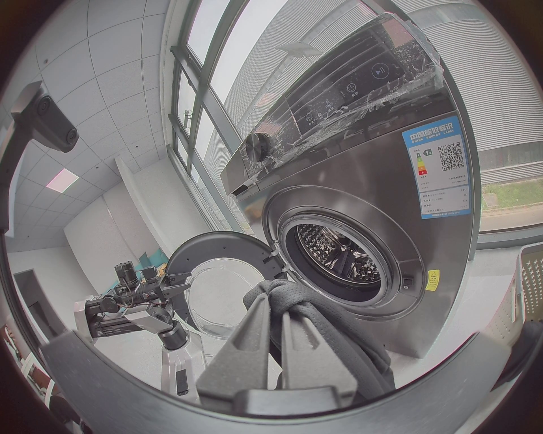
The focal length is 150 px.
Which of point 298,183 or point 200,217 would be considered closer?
point 298,183

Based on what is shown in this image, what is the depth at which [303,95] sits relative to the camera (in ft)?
0.534

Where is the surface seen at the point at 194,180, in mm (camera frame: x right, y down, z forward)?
(-1990, -930, 3468)

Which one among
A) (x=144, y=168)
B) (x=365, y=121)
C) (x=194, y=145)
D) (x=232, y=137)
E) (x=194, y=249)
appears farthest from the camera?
(x=144, y=168)

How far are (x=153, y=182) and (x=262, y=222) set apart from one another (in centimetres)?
424.8

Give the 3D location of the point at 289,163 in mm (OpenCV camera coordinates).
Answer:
(30, -93, 247)

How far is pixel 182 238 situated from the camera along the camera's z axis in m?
3.364

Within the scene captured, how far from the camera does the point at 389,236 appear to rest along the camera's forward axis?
191 mm

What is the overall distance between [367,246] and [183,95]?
2.732m

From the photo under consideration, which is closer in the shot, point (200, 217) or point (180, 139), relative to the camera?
point (180, 139)

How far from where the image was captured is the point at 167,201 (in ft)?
10.874

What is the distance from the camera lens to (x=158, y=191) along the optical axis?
323.8 cm

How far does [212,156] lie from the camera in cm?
201.0

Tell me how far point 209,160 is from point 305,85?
7.838 feet

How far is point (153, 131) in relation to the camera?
230.2 cm

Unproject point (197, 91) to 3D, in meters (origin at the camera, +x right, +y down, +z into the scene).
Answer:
(-0.796, -1.328, 1.159)

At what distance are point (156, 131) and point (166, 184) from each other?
1.431 metres

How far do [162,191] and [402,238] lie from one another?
4.432m

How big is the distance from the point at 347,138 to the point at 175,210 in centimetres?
414.1

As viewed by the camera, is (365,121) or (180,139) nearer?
(365,121)

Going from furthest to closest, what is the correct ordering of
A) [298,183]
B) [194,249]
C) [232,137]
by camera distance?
[232,137]
[194,249]
[298,183]

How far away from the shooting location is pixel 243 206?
49.9 centimetres

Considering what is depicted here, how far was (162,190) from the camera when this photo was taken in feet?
10.808
